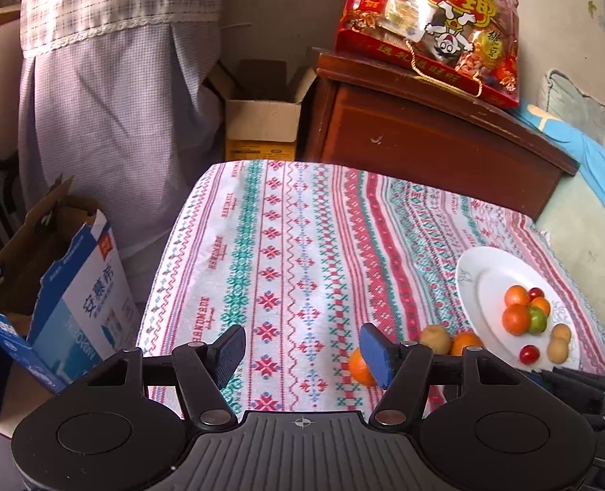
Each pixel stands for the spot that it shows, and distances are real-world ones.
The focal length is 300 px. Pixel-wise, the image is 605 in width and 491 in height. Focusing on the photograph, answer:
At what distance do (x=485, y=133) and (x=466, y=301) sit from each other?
259mm

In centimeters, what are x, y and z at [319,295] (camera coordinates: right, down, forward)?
(1.4, 4.2, 24.5)

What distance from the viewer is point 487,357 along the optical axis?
80mm

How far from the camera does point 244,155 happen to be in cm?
51.6

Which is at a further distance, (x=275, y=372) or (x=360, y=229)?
(x=360, y=229)

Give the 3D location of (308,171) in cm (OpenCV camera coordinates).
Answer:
(0.7, -9.3, 36.7)

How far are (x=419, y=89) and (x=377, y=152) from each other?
0.349 ft

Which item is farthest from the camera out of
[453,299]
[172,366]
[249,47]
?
[249,47]

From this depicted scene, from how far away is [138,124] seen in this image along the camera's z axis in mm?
364

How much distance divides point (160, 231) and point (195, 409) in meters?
0.492

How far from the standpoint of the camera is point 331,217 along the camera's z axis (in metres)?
0.337

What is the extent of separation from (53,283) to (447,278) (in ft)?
1.484

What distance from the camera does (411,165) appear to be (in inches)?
15.48

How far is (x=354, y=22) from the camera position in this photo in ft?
1.388

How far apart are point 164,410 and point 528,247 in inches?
20.67

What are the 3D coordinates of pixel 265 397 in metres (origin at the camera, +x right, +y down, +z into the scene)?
(-0.024, 0.098, 0.174)

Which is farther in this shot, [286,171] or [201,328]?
[286,171]

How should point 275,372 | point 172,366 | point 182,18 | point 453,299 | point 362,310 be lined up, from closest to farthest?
1. point 172,366
2. point 275,372
3. point 362,310
4. point 453,299
5. point 182,18

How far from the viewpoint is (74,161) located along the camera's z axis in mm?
346

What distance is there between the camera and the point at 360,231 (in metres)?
0.329

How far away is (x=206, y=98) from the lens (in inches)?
16.09

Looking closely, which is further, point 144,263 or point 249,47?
point 249,47

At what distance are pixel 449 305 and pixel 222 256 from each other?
0.221 m
